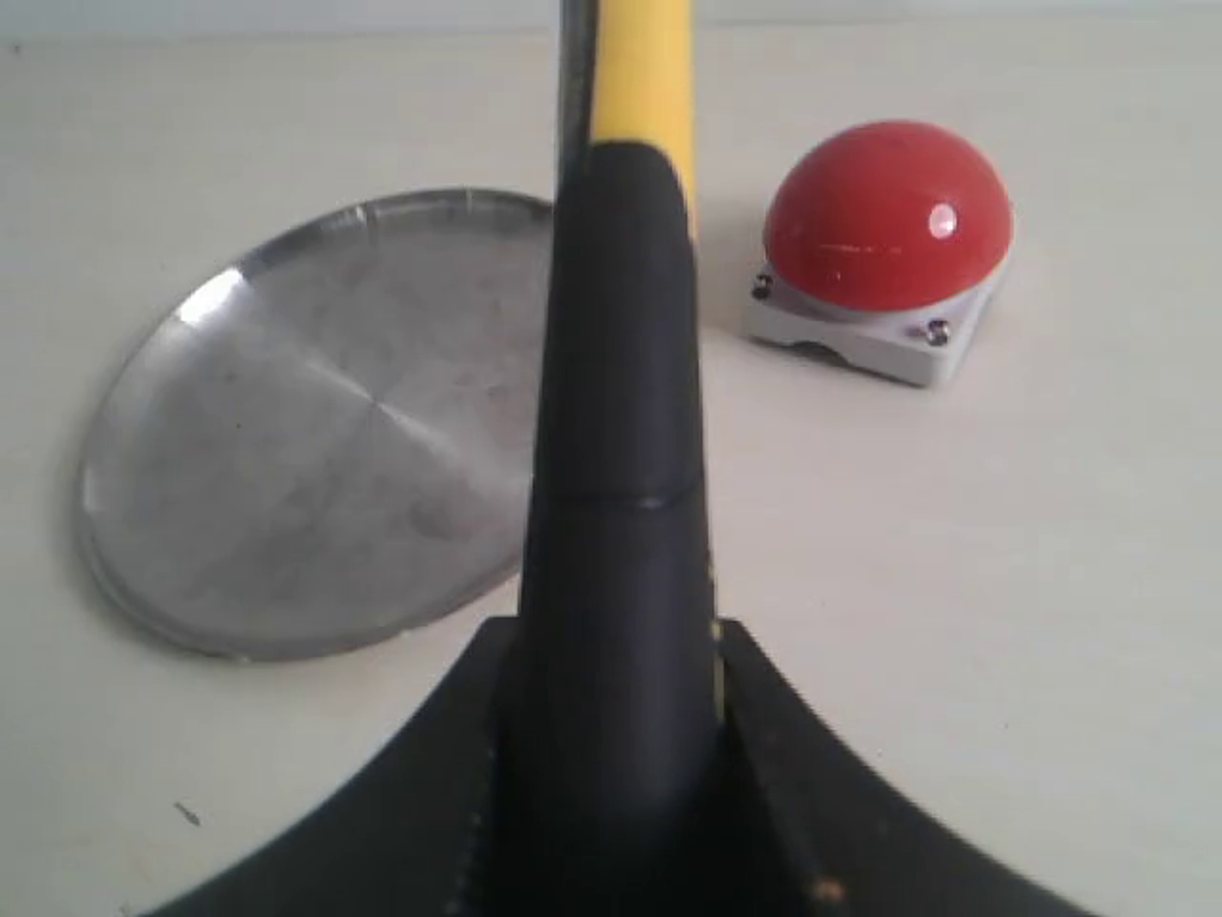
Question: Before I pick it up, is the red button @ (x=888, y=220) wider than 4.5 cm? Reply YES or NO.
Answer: YES

